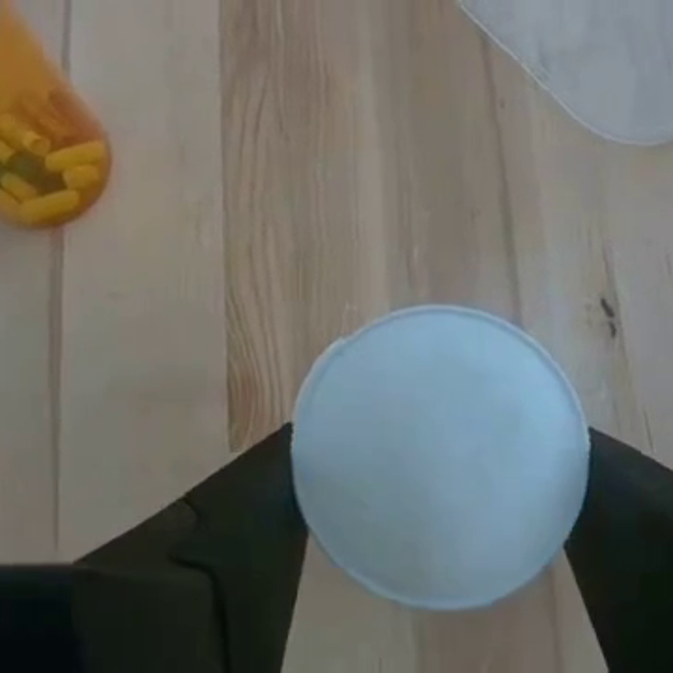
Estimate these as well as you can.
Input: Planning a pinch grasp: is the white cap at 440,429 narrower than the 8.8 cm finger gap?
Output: Yes
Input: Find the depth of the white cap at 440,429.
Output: Around 9.1 cm
